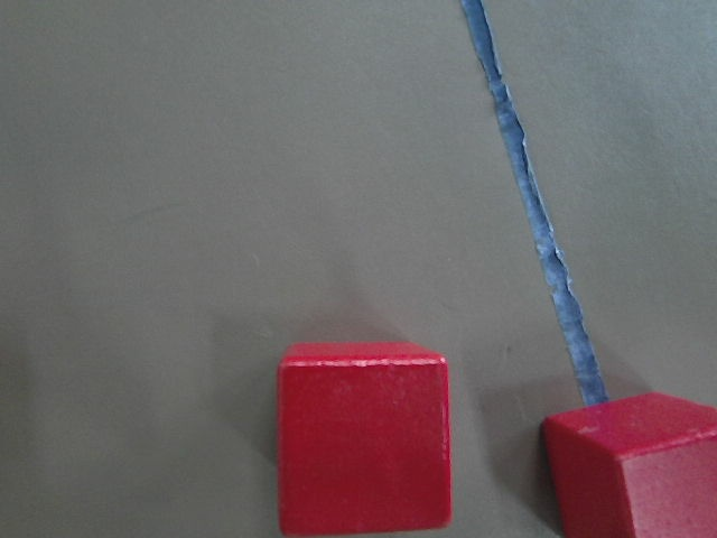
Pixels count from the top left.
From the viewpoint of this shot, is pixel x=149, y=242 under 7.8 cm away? no
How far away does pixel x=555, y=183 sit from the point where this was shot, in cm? 20.9
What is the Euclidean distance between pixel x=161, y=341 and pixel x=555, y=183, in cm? 16.4
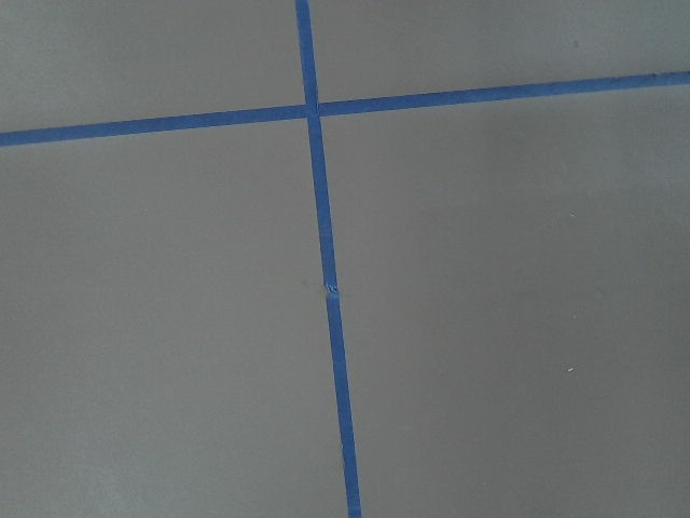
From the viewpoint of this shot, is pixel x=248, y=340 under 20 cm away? no
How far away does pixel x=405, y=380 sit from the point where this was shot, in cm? 38.6
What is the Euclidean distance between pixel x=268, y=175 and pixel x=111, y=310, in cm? 15.5
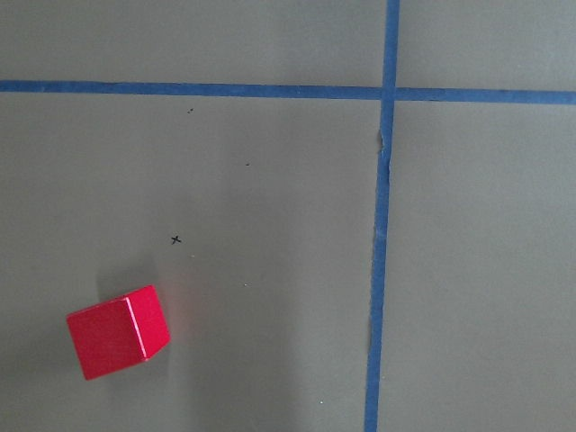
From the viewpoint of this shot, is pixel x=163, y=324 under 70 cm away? yes
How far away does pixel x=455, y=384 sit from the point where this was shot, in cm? 32.4
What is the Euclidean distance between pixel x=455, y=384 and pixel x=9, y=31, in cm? 46.6
